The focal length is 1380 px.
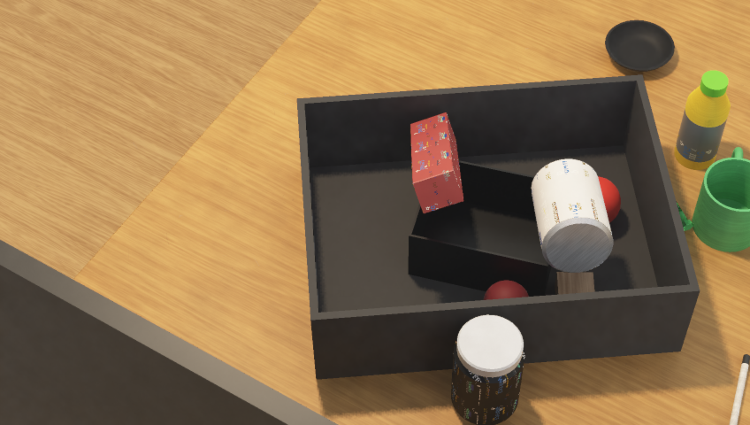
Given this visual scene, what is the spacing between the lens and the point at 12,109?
2.986 meters

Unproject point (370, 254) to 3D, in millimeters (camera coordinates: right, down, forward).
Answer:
(-6, 48, 1590)

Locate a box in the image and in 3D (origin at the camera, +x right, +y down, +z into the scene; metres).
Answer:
(435, 164), at (0.064, -0.051, 1.447)

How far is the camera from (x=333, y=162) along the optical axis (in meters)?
1.664

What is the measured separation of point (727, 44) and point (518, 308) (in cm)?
57.6

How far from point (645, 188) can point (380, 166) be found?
1.036 ft

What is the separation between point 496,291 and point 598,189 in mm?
156

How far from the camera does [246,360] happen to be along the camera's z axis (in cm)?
151.1

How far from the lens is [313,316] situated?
1402mm

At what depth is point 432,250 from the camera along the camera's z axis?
4.995ft

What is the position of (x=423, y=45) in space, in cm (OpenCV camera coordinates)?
(6.3, -21.6, 179.1)

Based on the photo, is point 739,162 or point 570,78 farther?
point 570,78

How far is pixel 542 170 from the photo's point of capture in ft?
4.890

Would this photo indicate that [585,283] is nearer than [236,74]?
Yes

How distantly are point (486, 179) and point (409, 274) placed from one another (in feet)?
0.463

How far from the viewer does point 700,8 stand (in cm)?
182.5

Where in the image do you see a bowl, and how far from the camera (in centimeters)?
[639,45], 178.1 centimeters

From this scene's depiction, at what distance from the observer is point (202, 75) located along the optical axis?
3.038 metres

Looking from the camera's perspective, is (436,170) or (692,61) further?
(692,61)
